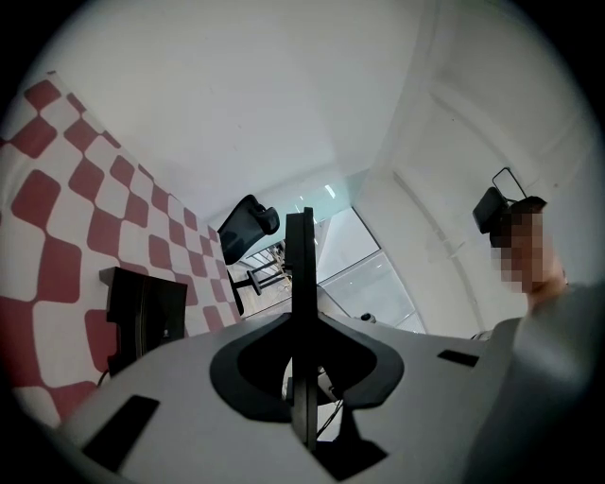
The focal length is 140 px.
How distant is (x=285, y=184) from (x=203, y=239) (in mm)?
1065

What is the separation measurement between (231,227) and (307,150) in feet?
2.919

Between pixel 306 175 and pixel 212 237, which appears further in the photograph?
pixel 306 175

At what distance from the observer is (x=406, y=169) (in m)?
1.929

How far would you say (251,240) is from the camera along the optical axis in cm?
123.4

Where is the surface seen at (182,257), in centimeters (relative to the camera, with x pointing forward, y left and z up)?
(32.9, 33.6, -3.7)

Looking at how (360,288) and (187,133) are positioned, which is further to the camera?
(360,288)

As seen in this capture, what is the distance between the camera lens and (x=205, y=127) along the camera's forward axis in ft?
1.933

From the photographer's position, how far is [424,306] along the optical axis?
1723mm

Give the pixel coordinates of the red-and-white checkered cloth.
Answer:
(57,236)

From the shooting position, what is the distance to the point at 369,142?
123.4cm

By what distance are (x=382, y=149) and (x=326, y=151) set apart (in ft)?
3.287

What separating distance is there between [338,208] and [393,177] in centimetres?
129.7

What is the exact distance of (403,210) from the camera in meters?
2.130

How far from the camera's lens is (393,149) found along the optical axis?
165.1cm

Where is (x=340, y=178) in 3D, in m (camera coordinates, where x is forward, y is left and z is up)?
(1.610, -0.459, 0.808)

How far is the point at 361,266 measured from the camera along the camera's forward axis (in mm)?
2151
